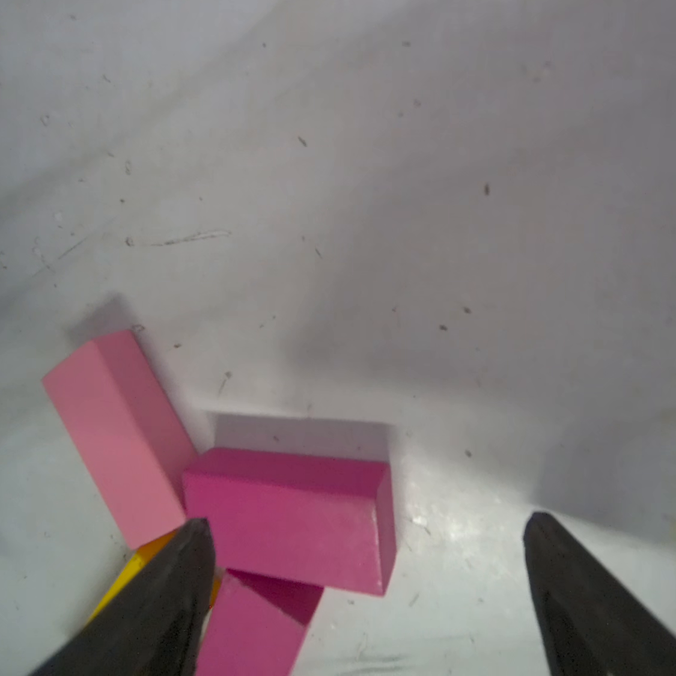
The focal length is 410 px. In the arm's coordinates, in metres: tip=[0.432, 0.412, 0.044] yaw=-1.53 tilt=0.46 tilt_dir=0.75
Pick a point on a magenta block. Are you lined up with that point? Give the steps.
Magenta block: at (289, 517)
Spot straight below the gripper: (376, 519)
Offset right in the image: about -0.024 m
Offset up in the image: about -0.005 m
Image right, in the arm's axes = (cos(yaw), sin(yaw)) = (cos(-1.53), sin(-1.53)) = (0.041, -0.999)
Image up, in the arm's axes = (-sin(yaw), cos(yaw)) = (0.999, 0.041)
Move = offset right * image right + offset up * image up = -0.024 * (0.041, -0.999) + (-0.005) * (0.999, 0.041) = (-0.006, 0.024) m
Target = tip + move = (0.432, 0.412) + (-0.006, 0.024) = (0.426, 0.436) m
Distance to move = sqrt((-0.006)^2 + 0.024^2) = 0.025 m
Lined up (within 0.02 m)? 0.025 >= 0.02, so no
